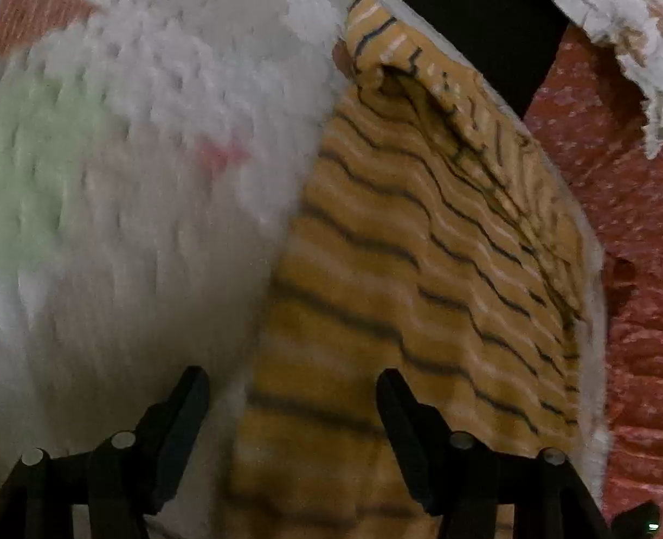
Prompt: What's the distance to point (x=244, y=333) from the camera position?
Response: 0.115 m.

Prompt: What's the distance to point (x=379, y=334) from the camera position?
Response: 0.147 m.

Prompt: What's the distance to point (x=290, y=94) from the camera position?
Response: 0.172 m.

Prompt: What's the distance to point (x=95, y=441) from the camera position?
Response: 0.075 m.

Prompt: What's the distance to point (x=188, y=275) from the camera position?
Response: 0.108 m.

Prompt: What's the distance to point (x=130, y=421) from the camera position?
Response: 0.084 m.

